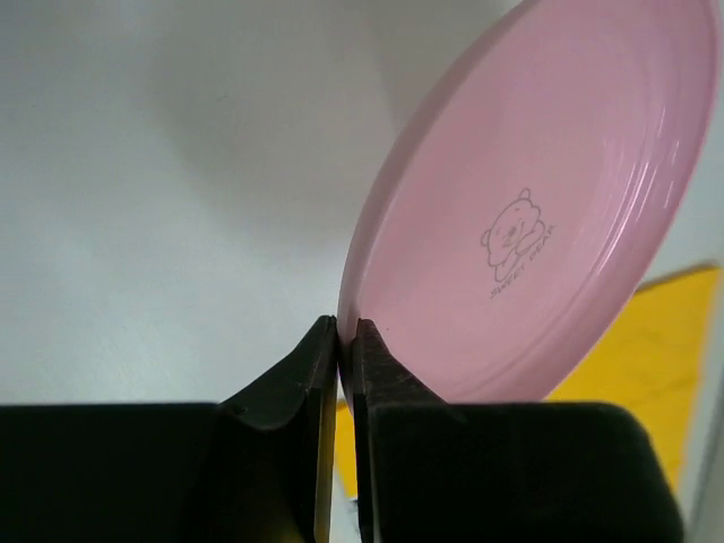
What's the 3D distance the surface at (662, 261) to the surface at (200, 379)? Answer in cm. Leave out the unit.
39
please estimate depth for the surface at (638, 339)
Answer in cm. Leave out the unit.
42
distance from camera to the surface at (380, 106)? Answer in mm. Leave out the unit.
264
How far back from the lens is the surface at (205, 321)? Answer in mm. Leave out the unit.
290
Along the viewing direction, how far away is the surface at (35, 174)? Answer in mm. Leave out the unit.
230
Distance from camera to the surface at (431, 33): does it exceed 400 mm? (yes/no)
No.
